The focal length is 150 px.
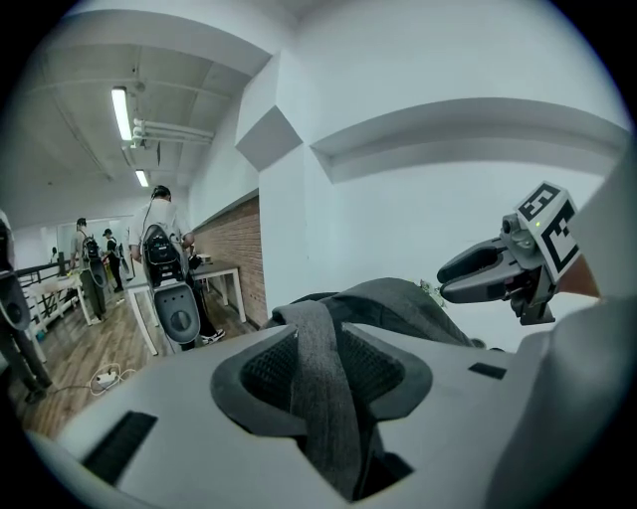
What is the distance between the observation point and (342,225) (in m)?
0.743

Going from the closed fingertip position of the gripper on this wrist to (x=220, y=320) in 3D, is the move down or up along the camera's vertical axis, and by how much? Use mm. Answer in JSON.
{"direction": "down", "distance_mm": 980}

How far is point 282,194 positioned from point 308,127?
35.6 cm

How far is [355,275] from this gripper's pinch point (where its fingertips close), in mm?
644

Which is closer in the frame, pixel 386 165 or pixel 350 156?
pixel 386 165

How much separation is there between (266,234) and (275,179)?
318mm

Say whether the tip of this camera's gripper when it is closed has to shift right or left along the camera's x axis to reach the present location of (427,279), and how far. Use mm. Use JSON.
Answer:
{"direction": "right", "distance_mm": 415}

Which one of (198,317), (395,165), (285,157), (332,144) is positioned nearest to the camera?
(395,165)

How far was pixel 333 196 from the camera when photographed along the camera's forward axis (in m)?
0.751

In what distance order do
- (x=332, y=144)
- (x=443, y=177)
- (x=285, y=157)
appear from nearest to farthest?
1. (x=443, y=177)
2. (x=332, y=144)
3. (x=285, y=157)

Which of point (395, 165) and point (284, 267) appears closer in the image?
point (395, 165)

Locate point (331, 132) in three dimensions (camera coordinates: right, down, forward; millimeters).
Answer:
(49, -498, 532)

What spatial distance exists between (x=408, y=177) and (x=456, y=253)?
0.341 m

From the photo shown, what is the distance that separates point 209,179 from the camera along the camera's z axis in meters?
2.029

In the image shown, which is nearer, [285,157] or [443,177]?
[443,177]

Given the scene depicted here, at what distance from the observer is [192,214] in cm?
371.6

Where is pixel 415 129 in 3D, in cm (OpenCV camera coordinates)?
(37.7, -48.6, 44.1)

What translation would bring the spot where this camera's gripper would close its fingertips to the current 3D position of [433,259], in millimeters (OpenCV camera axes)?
(425, -24, 389)

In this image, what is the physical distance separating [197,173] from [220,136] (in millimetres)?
2114

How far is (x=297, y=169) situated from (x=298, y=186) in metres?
0.083

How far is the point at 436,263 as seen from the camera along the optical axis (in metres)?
0.494

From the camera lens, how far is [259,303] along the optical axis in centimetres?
155.2

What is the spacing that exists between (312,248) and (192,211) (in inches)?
197.94

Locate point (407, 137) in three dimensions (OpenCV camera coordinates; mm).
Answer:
(357, -469, 479)

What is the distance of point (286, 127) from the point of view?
1.824 ft

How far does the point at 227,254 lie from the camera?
2.047 meters

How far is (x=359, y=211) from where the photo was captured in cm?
67.5
